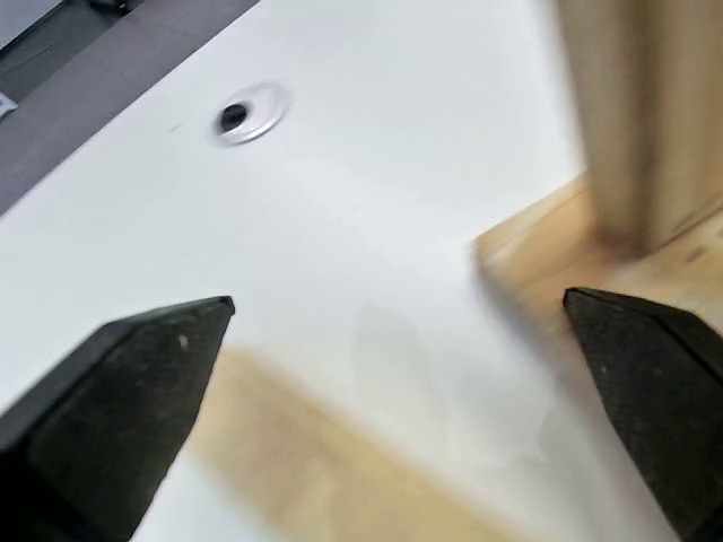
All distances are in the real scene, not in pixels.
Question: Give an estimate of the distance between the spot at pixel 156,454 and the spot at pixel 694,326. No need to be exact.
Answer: 4 inches

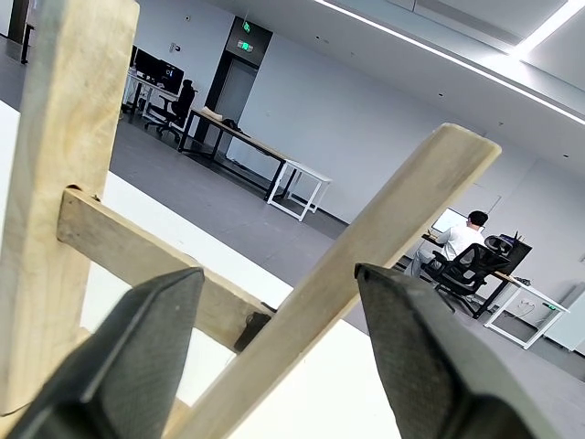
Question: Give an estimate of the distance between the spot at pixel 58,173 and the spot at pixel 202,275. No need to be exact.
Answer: 4 inches

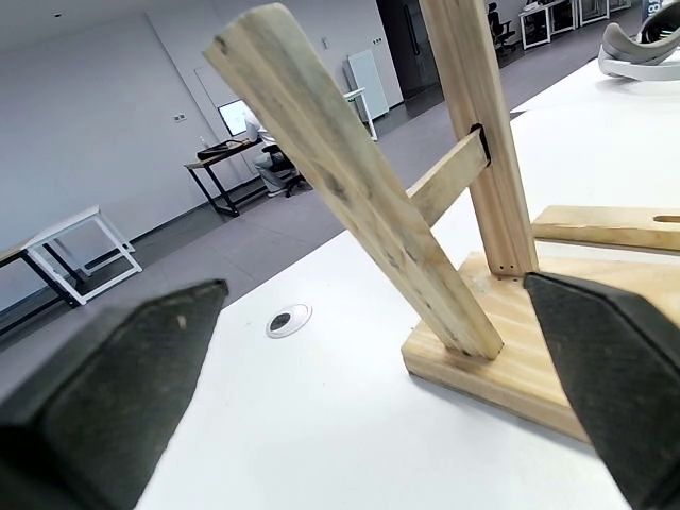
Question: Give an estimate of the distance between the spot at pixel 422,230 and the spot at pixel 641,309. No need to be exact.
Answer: 5 inches

